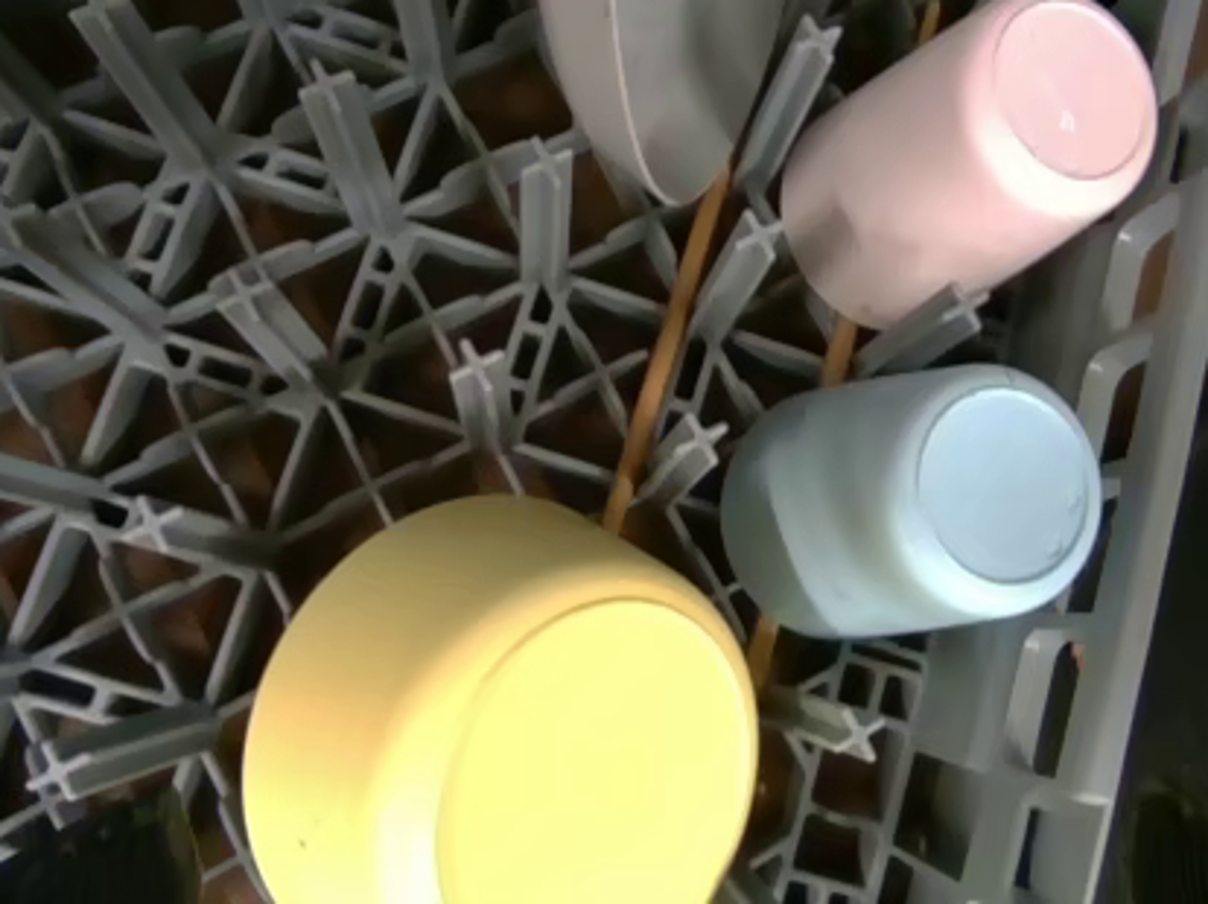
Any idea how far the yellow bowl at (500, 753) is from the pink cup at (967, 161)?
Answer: 170 mm
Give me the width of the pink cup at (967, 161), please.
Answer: 60 mm
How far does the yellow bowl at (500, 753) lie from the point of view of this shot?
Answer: 177 mm
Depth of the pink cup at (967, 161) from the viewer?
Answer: 224 mm
